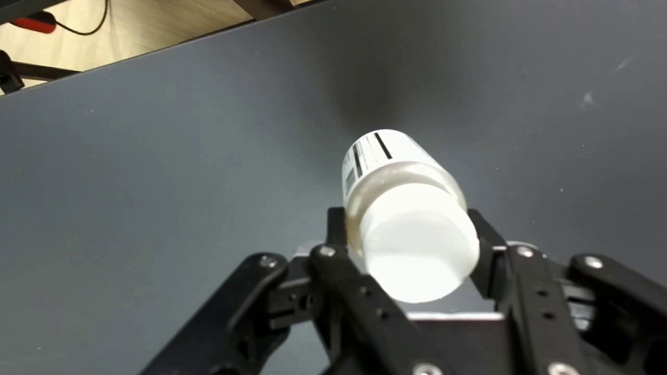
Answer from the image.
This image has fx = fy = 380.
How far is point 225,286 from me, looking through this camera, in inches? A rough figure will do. 4
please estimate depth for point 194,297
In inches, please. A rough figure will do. 14
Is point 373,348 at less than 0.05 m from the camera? Nope.
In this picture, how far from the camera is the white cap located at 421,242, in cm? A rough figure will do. 13
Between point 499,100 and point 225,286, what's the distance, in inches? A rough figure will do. 11
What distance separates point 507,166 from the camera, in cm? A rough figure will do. 32
